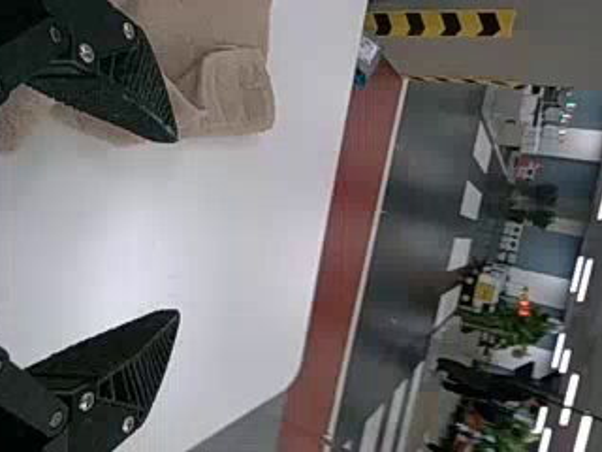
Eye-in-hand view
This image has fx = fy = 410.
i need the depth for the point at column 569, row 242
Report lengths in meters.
The point at column 569, row 242 sits about 12.12 metres away.
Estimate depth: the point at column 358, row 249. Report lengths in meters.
Approximately 2.93 metres.
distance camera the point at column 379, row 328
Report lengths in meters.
Maybe 3.78 metres.
